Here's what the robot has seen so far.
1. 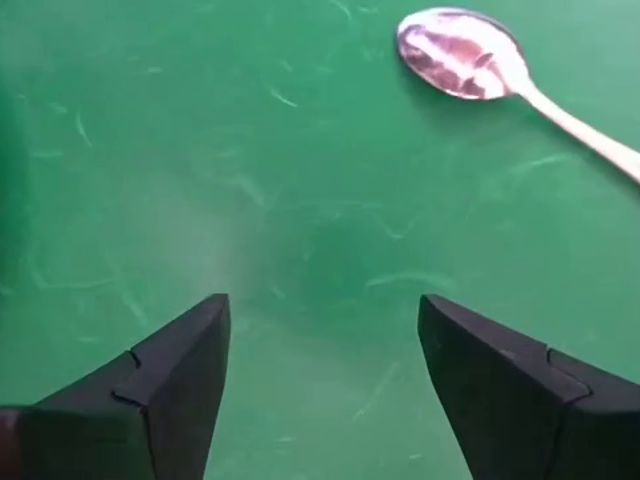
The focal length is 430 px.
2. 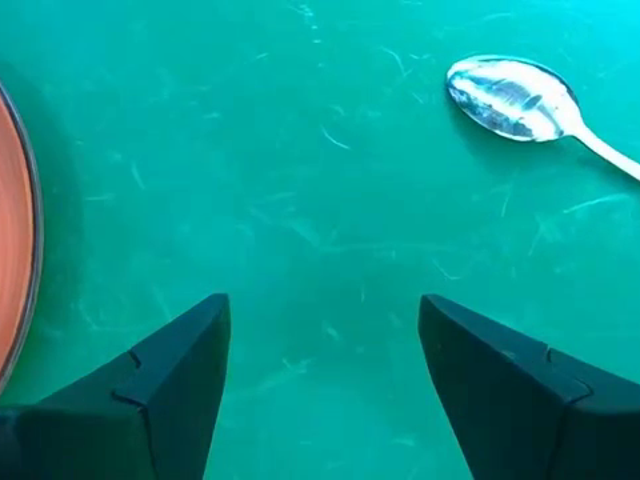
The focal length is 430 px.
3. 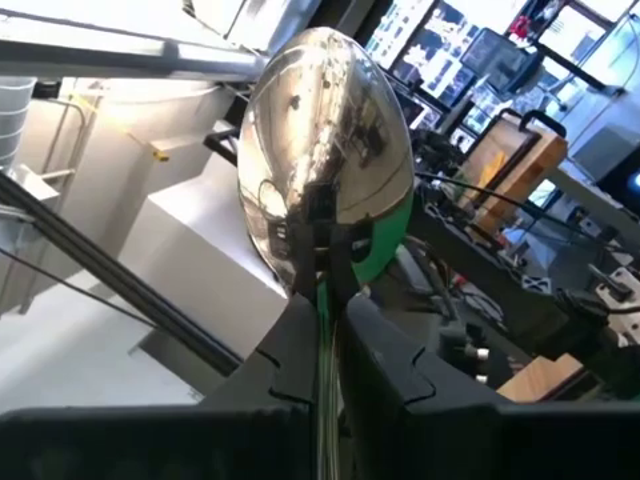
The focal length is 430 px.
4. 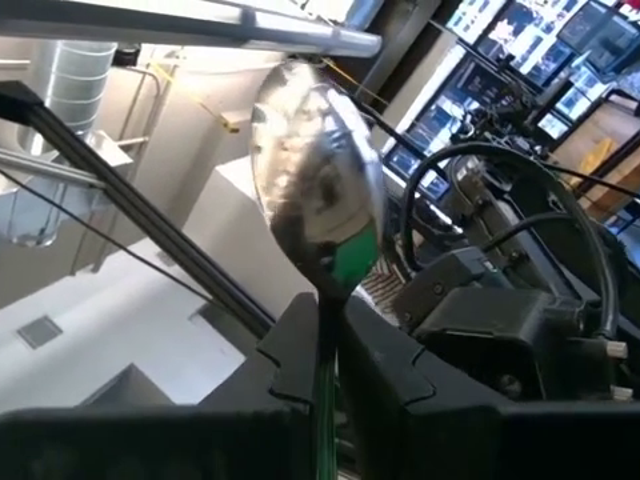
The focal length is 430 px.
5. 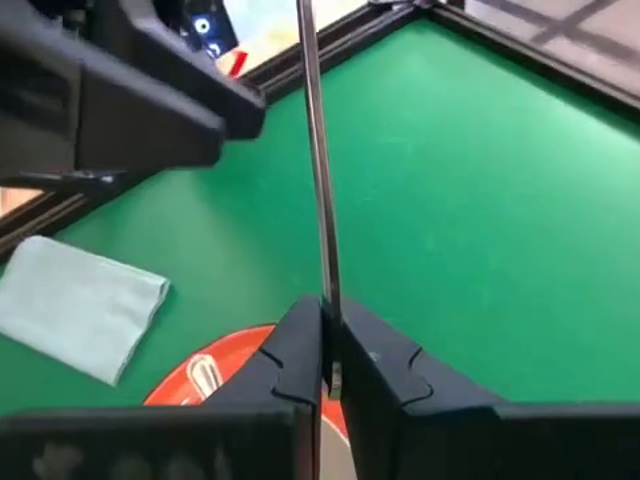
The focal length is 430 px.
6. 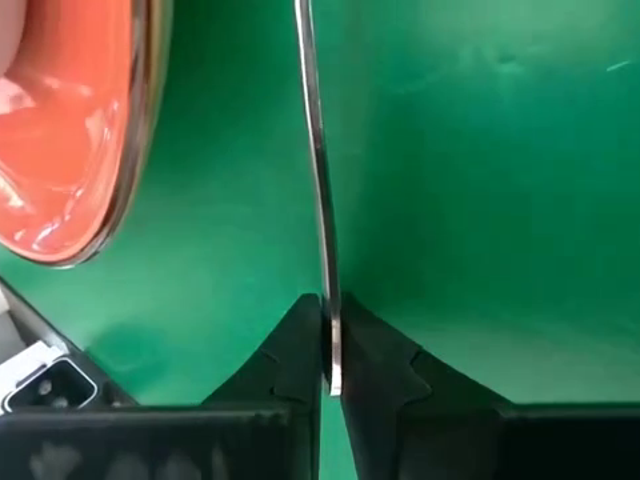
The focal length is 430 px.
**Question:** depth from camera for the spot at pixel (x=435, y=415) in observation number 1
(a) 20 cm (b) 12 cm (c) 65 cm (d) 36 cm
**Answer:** (a)

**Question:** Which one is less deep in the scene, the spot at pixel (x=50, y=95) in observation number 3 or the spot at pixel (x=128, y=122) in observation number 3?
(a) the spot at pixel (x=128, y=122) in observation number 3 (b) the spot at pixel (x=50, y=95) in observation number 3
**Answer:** (b)

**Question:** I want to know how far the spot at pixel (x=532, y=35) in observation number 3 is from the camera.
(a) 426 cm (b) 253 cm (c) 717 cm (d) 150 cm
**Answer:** (a)

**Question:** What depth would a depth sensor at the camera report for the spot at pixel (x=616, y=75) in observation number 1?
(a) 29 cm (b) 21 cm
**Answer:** (b)

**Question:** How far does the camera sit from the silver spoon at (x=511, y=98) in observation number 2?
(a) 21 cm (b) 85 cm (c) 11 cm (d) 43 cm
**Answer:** (a)

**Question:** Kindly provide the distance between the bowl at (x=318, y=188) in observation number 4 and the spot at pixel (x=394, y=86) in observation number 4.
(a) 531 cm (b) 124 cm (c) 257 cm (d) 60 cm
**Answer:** (a)

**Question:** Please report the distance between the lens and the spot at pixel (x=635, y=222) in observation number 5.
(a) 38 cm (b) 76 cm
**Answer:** (a)

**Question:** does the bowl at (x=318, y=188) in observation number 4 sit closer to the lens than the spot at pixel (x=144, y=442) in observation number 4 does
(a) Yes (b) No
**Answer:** (b)

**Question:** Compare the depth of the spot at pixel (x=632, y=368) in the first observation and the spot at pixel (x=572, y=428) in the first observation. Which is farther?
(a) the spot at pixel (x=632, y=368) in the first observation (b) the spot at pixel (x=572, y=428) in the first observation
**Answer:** (a)

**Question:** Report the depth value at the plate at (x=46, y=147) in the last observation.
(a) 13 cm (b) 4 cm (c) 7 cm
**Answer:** (a)

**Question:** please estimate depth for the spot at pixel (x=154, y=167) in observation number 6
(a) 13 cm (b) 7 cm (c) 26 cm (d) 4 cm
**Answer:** (a)

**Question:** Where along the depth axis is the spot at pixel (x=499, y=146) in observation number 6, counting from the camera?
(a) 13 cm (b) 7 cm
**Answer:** (b)

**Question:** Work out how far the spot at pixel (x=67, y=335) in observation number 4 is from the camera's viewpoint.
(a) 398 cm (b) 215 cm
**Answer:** (a)

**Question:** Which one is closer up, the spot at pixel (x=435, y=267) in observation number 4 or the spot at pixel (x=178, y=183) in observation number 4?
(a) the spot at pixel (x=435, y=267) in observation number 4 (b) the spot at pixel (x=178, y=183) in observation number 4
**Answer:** (a)

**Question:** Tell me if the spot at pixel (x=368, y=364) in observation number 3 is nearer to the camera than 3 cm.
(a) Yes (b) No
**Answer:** (b)

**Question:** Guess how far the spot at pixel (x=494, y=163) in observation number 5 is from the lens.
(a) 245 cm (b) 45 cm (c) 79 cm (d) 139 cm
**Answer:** (b)

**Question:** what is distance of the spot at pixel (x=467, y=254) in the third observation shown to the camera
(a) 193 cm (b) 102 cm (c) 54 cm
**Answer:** (c)

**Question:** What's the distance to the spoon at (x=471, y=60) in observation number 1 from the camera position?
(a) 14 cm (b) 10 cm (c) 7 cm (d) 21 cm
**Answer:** (d)

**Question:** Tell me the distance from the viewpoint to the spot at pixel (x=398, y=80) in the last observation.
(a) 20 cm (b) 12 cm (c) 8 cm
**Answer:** (c)

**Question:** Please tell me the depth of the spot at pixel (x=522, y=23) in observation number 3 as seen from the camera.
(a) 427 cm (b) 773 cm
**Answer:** (a)

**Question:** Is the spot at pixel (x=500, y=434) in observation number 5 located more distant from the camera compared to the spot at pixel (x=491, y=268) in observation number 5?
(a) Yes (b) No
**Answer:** (b)

